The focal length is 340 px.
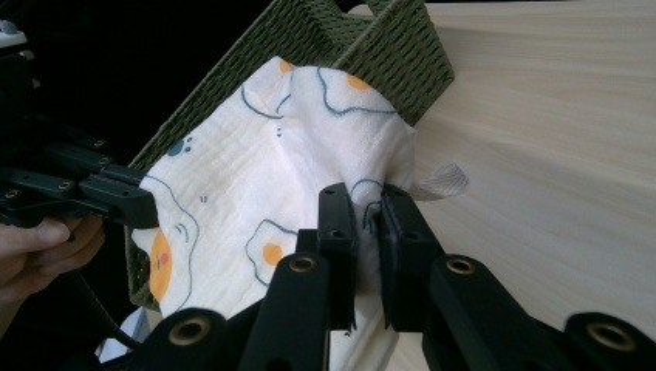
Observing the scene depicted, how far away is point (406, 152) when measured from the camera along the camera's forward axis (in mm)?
114

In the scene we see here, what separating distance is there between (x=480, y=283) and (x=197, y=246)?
13.6cm

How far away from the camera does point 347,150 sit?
0.108 metres

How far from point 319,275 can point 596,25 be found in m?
0.381

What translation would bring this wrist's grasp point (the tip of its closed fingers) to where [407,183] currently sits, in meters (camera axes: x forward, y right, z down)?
(0.005, 0.019, -0.007)

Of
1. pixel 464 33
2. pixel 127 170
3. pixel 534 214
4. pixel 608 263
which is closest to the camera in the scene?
pixel 127 170

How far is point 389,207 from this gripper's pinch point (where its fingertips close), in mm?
23

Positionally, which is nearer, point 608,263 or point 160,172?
point 160,172

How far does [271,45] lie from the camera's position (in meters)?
0.507

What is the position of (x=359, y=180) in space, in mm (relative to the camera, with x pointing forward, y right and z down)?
(100, 10, -2)

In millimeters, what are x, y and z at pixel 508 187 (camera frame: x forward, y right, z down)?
(278, 150, 2)

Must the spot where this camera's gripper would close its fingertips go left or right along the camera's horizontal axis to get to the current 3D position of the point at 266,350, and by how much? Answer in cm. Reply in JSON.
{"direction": "left", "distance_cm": 1.7}

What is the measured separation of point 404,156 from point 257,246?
0.070 m

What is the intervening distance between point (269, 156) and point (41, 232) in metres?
0.136

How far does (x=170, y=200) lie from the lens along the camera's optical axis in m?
0.170

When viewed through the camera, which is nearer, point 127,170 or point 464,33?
point 127,170

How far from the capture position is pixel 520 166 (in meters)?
0.282

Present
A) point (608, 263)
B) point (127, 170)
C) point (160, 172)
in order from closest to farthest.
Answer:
point (160, 172), point (127, 170), point (608, 263)

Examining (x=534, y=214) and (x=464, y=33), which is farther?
(x=464, y=33)

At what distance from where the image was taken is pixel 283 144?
0.511 feet

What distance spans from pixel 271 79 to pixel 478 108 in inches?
9.52

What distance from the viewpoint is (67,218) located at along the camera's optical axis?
19.9cm

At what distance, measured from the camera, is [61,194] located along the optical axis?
176 mm

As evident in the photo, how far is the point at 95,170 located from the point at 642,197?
0.352 meters

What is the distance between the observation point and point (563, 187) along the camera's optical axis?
254mm

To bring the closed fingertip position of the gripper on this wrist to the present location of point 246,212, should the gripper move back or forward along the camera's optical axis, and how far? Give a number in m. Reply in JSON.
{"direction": "forward", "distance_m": 0.043}

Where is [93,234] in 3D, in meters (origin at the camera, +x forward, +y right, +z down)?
(0.234, -0.164, 0.034)
